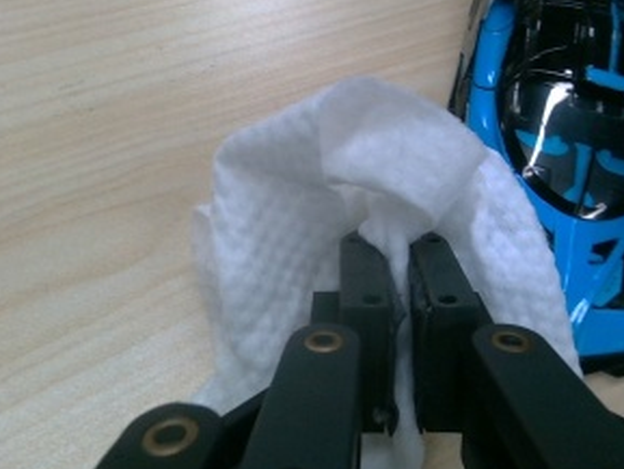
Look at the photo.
[request] pixel (560, 148) vs pixel (236, 299), which is further away
[reply] pixel (560, 148)
[request] So how far away from us is pixel (199, 22) in this picture? Use cm. A rough figure will do. Digits only.
[reply] 15
[request] What's the depth to pixel (437, 377)? Use cm. A rough figure will do. Digits only.
[reply] 7
